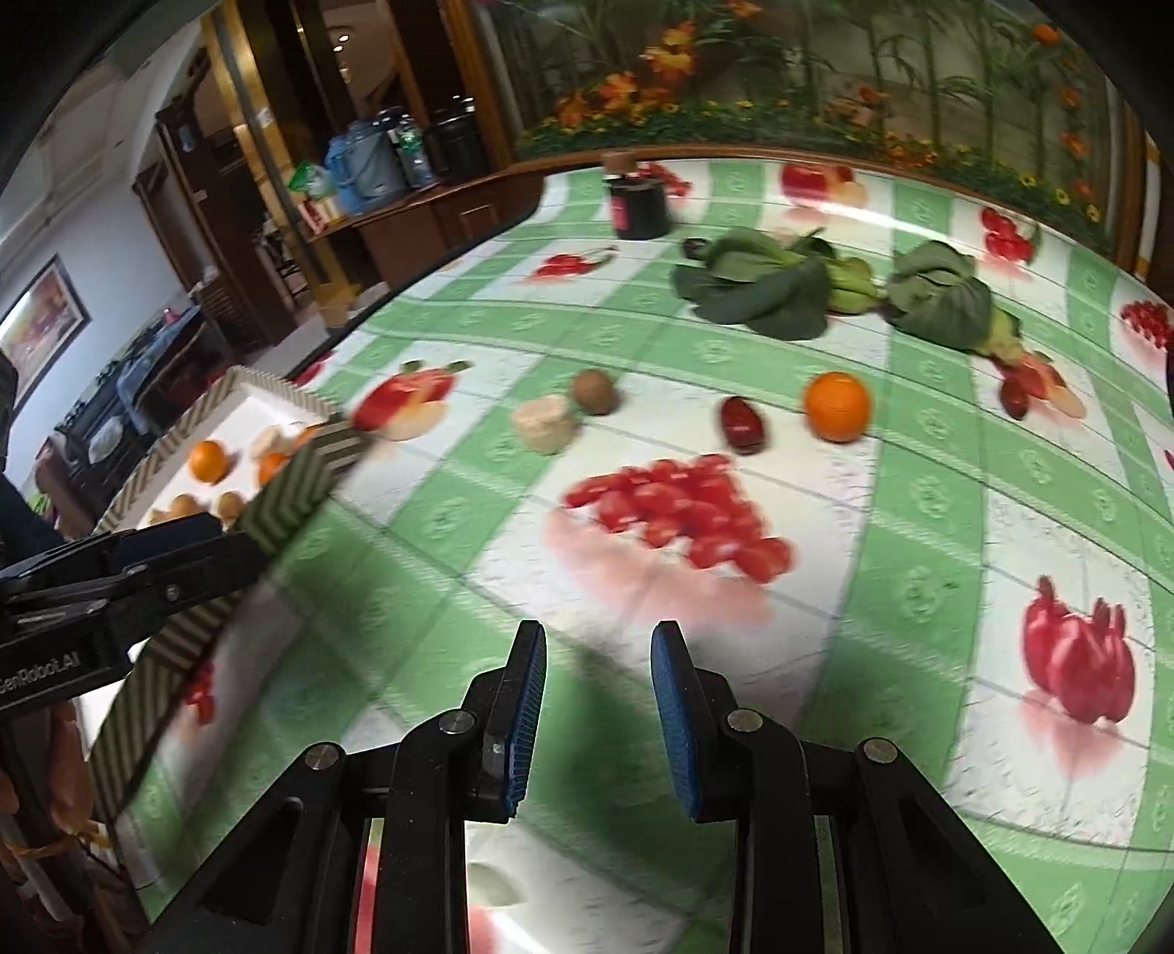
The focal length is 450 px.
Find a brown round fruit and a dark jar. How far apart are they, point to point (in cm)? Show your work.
Brown round fruit: pixel (595, 392), depth ≈ 20.9 cm
Dark jar: pixel (638, 197), depth ≈ 33.6 cm
Gap in the image plane ≈ 23.9 cm
Depth gap = 33.6 - 20.9 = 12.7 cm
Distance = sqrt(gap in the image plane^2 + depth gap^2) = sqrt(23.9^2 + 12.7^2) = 27.1 cm
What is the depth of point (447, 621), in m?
0.170
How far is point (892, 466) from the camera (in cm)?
16.8
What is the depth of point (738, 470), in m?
0.184
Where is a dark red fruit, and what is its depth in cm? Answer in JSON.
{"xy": [744, 423], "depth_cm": 17.8}
